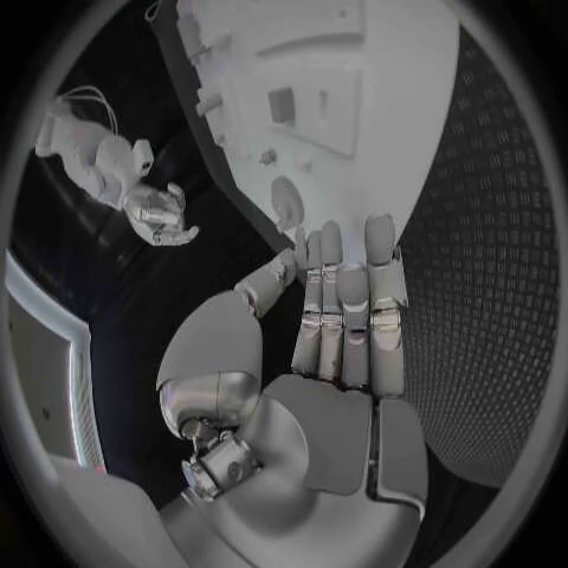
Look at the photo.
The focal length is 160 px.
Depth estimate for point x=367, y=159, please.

9.1 centimetres.

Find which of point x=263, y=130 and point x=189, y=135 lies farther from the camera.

Point x=189, y=135.

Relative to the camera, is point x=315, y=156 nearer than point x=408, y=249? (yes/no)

No.

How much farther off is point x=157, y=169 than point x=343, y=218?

64.8 centimetres.

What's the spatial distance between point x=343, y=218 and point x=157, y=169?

128.2 centimetres.

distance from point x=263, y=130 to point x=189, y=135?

114.7 centimetres.

